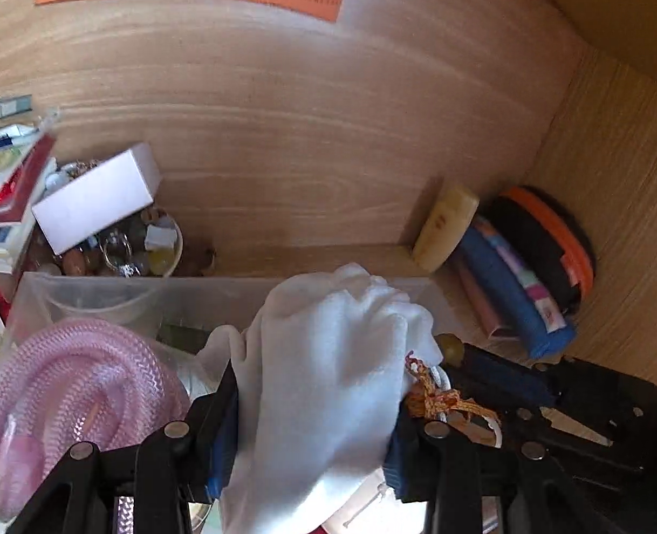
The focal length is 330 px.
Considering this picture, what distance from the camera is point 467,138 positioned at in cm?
31.3

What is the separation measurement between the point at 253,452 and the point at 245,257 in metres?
0.229

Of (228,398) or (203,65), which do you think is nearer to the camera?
(228,398)

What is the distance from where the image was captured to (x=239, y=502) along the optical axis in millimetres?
82

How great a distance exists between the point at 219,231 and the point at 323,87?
0.149 meters

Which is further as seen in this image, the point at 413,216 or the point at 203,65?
the point at 413,216

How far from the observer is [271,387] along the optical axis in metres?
0.084

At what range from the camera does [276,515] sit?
0.076 m

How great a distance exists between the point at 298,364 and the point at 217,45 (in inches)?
8.06

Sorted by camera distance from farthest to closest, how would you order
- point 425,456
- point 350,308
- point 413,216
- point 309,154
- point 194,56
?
point 413,216, point 309,154, point 194,56, point 350,308, point 425,456

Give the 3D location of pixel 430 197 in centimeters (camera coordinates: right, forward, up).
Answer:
(11.6, 35.7, 7.9)

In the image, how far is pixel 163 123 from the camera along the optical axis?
7.72 inches

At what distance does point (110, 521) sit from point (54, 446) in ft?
0.116

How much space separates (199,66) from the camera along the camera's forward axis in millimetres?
179

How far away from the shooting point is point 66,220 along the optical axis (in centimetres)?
14.0

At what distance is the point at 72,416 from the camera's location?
0.074 metres

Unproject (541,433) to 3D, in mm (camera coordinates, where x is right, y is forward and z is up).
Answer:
(81, 93, -60)

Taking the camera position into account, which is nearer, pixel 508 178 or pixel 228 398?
pixel 228 398

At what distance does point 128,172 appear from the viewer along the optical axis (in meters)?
0.146

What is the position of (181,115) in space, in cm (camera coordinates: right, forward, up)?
(-10.1, 19.8, 10.8)

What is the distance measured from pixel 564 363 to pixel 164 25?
0.304 meters

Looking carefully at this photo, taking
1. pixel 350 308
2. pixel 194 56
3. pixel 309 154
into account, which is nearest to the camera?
pixel 350 308

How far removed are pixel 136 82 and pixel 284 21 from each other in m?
0.107
